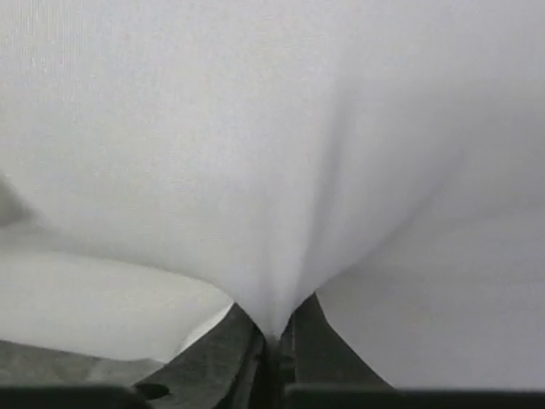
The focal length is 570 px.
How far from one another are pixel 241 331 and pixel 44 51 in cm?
12.2

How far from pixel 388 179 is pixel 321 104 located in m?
0.031

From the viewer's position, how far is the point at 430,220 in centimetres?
18.6

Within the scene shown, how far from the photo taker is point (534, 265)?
198 millimetres

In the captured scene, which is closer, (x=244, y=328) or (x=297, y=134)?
(x=244, y=328)

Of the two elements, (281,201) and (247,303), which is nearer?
(247,303)

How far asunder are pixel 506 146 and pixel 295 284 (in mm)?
90

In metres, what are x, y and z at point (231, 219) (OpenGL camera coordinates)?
(-0.012, -0.004, -0.171)

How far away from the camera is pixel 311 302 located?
0.117 meters

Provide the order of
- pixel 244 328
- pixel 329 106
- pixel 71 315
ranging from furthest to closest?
1. pixel 71 315
2. pixel 329 106
3. pixel 244 328

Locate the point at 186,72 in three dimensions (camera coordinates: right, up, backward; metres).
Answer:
(-0.025, 0.039, -0.173)

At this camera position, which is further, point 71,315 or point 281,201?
point 71,315

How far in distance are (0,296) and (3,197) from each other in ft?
0.113

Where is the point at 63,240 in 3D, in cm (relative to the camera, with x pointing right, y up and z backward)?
(-6.8, -1.2, -18.9)

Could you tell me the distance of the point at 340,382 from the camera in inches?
3.09

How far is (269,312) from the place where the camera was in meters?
0.111

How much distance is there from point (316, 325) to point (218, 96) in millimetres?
90

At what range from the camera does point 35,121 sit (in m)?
0.182

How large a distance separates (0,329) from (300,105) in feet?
0.421

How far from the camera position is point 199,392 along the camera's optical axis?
74mm

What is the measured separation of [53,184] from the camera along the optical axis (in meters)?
0.185

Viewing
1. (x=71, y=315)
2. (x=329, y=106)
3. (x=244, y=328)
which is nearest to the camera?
(x=244, y=328)

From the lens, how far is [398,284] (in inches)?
7.73
